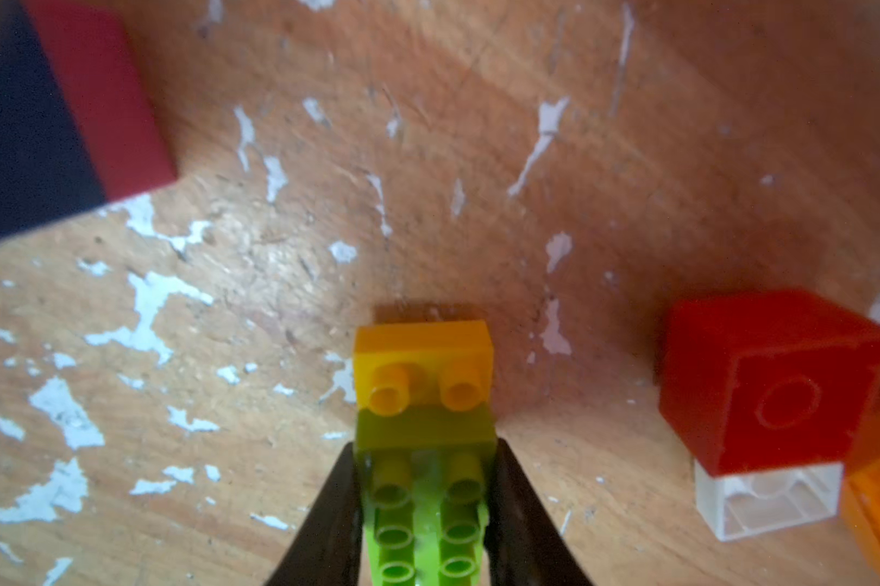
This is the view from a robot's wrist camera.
Q1. With y measured upward from the image's bottom edge, is the y of the red brick near (773, 380) greater than the y of the lime brick near (426, 522)?
A1. yes

Q2. If this photo were mirrored top-to-bottom, would the lime brick near (426, 522) appear on the right or left of the red brick near (773, 380)?
A2. left

Q3. With zero at the image's left edge, would a horizontal ruler reading at the red brick near (773, 380) exceed one at the lime brick near (426, 522)?
A3. yes

